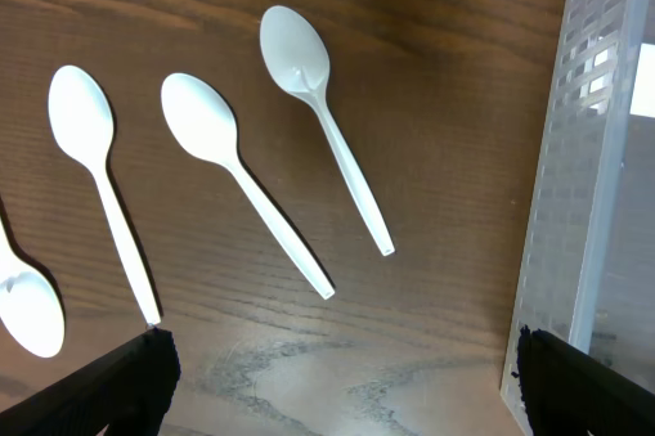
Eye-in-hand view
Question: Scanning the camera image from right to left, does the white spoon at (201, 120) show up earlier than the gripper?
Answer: no

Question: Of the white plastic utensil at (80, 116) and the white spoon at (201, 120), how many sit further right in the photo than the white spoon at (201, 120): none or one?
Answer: none

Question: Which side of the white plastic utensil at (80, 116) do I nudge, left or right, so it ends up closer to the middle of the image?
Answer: left

